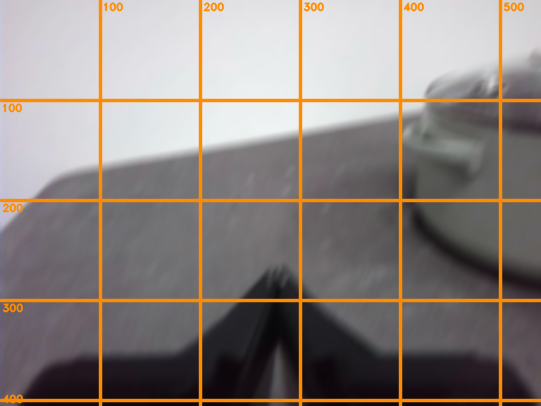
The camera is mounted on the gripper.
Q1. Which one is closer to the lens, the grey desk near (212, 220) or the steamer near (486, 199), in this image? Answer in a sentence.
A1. Comparing how far the grey desk near (212, 220) and the steamer near (486, 199) are from the camera, the nearer is the steamer.

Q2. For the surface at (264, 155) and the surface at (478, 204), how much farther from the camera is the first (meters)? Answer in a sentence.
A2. From the viewpoint, the surface at (264, 155) is farther than the surface at (478, 204) by approximately 0.388m.

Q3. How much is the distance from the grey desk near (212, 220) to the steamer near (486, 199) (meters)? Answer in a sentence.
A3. Going straight from the grey desk near (212, 220) to the steamer near (486, 199) covers 0.315m.

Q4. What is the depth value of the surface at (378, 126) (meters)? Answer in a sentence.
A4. From the viewpoint of this photo, the surface at (378, 126) is 0.747m away.

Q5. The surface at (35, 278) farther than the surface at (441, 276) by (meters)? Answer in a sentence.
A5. The offset in depth of the surface at (35, 278) relative to the surface at (441, 276) is 0.085m.

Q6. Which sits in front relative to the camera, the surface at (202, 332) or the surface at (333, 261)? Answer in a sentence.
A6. Looking at the surface at (202, 332) and the surface at (333, 261), the camera sits closer to the surface at (202, 332).

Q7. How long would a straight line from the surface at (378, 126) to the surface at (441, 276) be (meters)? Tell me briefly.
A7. Straight-line distance, the surface at (378, 126) to the surface at (441, 276): 0.461m.

